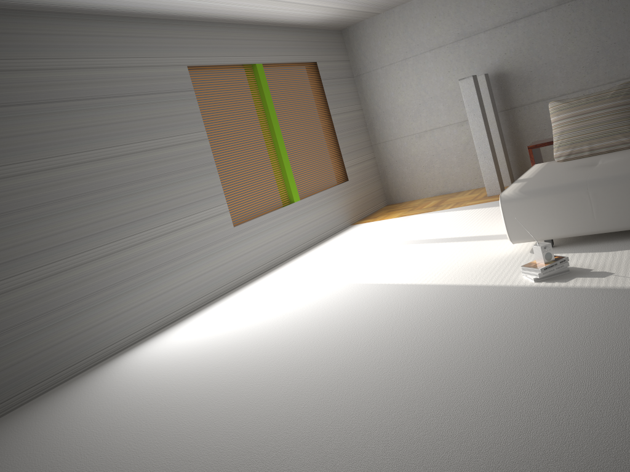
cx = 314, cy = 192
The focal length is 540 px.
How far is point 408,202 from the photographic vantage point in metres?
9.21

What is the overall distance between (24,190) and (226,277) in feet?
7.78

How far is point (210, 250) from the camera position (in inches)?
237

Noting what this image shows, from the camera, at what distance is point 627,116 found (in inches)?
201

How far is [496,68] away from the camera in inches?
320

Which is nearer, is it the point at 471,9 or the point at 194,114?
the point at 194,114

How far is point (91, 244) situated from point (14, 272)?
27.6 inches

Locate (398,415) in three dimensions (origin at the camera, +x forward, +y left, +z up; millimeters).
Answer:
(2537, -392, -1040)

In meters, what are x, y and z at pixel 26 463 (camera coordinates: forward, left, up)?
(3.12, 1.66, -1.56)

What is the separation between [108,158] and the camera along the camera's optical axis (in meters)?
5.17

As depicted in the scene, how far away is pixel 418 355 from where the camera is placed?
3.12m

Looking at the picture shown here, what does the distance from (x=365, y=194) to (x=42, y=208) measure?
17.9 feet

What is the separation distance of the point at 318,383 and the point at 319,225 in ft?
15.4

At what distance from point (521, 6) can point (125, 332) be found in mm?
6726

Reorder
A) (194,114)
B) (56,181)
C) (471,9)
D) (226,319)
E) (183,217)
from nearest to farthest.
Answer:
(56,181) < (226,319) < (183,217) < (194,114) < (471,9)

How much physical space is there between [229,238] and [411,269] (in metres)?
2.28

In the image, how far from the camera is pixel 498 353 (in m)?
2.88

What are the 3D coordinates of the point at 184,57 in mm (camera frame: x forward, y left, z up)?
(6214, 1487, 1545)

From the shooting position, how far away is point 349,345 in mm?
3566

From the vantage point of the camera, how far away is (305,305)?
15.7 ft

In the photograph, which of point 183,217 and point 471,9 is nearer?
point 183,217

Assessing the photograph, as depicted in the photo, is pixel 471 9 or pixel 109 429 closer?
pixel 109 429

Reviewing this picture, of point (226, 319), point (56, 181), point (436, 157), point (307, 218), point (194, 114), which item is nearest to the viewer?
point (56, 181)
